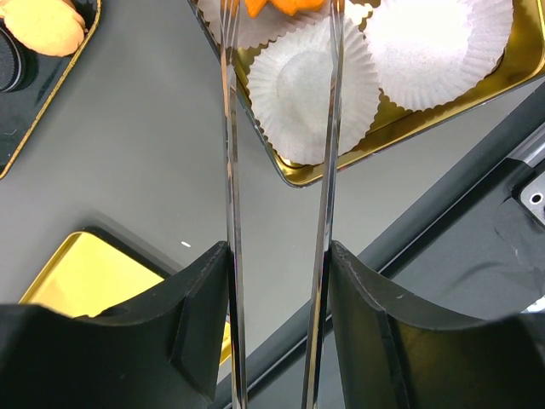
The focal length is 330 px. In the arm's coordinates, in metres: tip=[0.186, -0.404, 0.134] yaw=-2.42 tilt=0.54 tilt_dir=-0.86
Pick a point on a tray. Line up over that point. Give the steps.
Tray: at (521, 66)
Spot straight below the gripper: (279, 180)
Gap right in the picture ≈ 0.148 m
Gap up in the picture ≈ 0.080 m
Picture right, in the arm's axes = (cos(yaw), sin(yaw)) = (cos(-2.42), sin(-2.42)) = (-0.751, -0.661)
Picture up, in the arm's axes = (-sin(yaw), cos(yaw)) = (0.661, -0.751)
Move = gap right · picture right + gap up · picture up = 0.148 · (-0.751, -0.661) + 0.080 · (0.661, -0.751) = (-0.058, -0.158) m
New position = tip + move = (0.186, -0.404) + (-0.058, -0.158) = (0.128, -0.562) m
Distance to move = √((-0.058)² + (-0.158)²) = 0.168 m
Lined up to begin with (within 0.02 m)? 0.168 ≥ 0.02, so no
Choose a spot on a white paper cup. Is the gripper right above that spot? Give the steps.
White paper cup: at (432, 47)
Spot straight below the gripper: (279, 180)
Gap right in the picture ≈ 0.098 m
Gap up in the picture ≈ 0.093 m
Picture right, in the arm's axes = (cos(yaw), sin(yaw)) = (cos(-2.42), sin(-2.42)) = (-0.751, -0.661)
Picture up, in the arm's axes = (-sin(yaw), cos(yaw)) = (0.661, -0.751)
Move = gap right · picture right + gap up · picture up = 0.098 · (-0.751, -0.661) + 0.093 · (0.661, -0.751) = (-0.012, -0.135) m
New position = tip + move = (0.186, -0.404) + (-0.012, -0.135) = (0.174, -0.539) m
Distance to move = √((-0.012)² + (-0.135)²) = 0.136 m
Lined up (within 0.02 m)? 0.136 ≥ 0.02, so no
